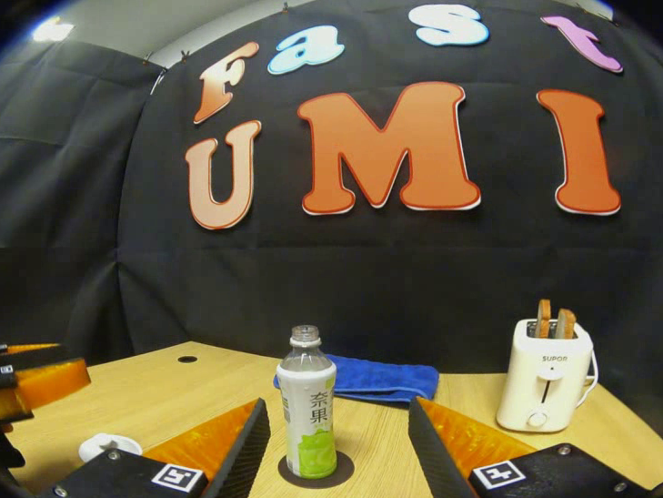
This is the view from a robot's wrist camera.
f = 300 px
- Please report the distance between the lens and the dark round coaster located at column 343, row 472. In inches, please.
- 9.4 inches
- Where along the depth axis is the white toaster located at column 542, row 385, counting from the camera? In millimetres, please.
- 261 millimetres
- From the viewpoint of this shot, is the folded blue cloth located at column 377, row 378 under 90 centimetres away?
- yes
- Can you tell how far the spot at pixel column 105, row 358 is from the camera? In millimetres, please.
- 705 millimetres
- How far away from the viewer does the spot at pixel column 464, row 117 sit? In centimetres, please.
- 45.6 centimetres
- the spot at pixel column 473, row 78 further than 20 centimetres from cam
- yes
